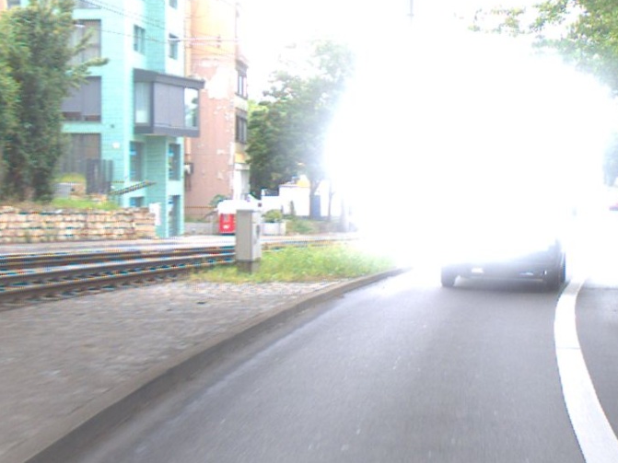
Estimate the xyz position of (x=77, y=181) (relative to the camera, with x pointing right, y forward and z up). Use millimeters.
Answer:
(-11648, 75420, 2412)

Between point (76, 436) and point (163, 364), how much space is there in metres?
2.94

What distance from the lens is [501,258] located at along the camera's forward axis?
78.5ft

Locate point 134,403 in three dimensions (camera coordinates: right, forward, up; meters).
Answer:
(-1.15, 9.97, -1.08)

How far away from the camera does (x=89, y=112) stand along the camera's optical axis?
79.7 meters

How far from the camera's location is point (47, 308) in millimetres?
17657

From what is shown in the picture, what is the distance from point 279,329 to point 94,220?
48717 millimetres

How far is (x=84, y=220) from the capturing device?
62765 mm

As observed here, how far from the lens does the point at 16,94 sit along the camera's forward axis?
5641cm

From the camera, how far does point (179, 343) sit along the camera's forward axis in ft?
42.5

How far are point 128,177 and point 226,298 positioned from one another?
61.4 meters

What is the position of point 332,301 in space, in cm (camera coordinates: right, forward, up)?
(32, 2023, -90)

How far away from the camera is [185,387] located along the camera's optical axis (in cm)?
1116

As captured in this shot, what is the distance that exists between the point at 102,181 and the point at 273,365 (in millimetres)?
64753

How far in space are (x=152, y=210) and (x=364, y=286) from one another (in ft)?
159

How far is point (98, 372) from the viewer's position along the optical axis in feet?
36.3

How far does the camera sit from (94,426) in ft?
28.8
